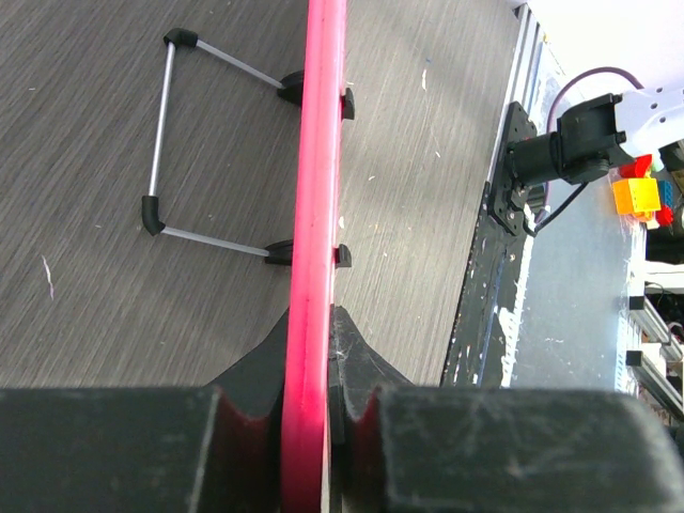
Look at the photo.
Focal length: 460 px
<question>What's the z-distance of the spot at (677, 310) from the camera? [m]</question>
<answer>3.550 m</answer>
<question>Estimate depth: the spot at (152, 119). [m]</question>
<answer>0.315 m</answer>
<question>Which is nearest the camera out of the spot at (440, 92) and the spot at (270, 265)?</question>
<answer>the spot at (270, 265)</answer>
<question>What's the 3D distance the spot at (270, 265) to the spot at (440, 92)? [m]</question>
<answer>0.337 m</answer>
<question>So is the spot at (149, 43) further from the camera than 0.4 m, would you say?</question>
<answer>no</answer>
